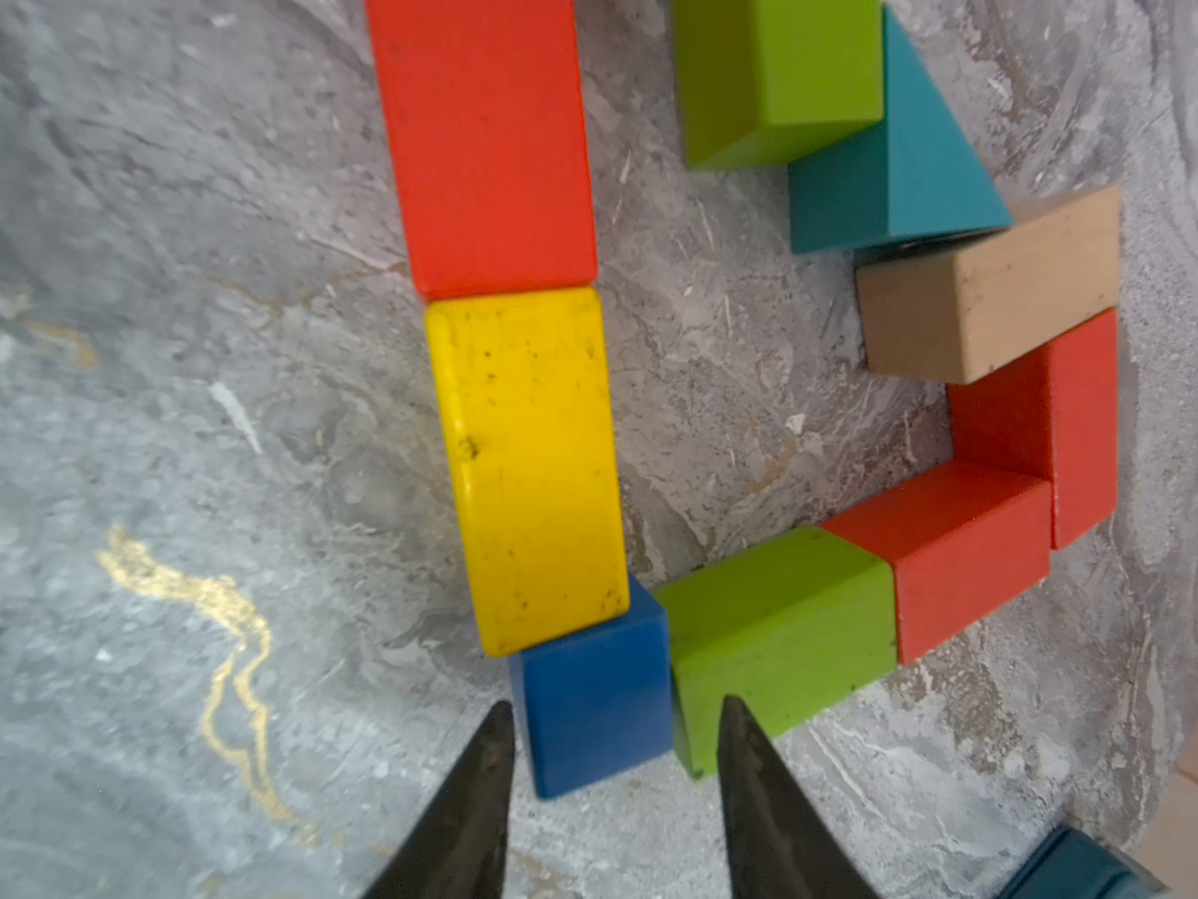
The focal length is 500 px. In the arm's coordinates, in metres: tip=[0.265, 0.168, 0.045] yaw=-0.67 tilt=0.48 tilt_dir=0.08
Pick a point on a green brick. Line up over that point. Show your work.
Green brick: pixel (780, 631)
Where the gripper would land: (617, 714)
Error right in the picture ~ 0.040 m
Error up in the picture ~ 0.007 m
Picture right, in the arm's axes = (cos(yaw), sin(yaw)) = (cos(-0.67), sin(-0.67)) = (0.784, -0.621)
Picture up, in the arm's axes = (-sin(yaw), cos(yaw)) = (0.621, 0.784)
Move = error right * picture right + error up * picture up = 0.040 * (0.784, -0.621) + 0.007 * (0.621, 0.784) = (0.036, -0.019) m
New position = tip + move = (0.265, 0.168) + (0.036, -0.019) = (0.301, 0.149) m
Distance to move = sqrt(0.036**2 + (-0.019)**2) = 0.041 m
Lined up to begin with (within 0.02 m)? 0.041 >= 0.02, so no
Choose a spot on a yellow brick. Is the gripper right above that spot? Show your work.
Yellow brick: pixel (530, 467)
Where the gripper would land: (617, 714)
Error right in the picture ~ -0.017 m
Error up in the picture ~ 0.047 m
Picture right, in the arm's axes = (cos(yaw), sin(yaw)) = (cos(-0.67), sin(-0.67)) = (0.784, -0.621)
Picture up, in the arm's axes = (-sin(yaw), cos(yaw)) = (0.621, 0.784)
Move = error right * picture right + error up * picture up = -0.017 * (0.784, -0.621) + 0.047 * (0.621, 0.784) = (0.016, 0.047) m
New position = tip + move = (0.265, 0.168) + (0.016, 0.047) = (0.281, 0.215) m
Distance to move = sqrt(0.016**2 + 0.047**2) = 0.050 m
Lined up (within 0.02 m)? 0.050 >= 0.02, so no
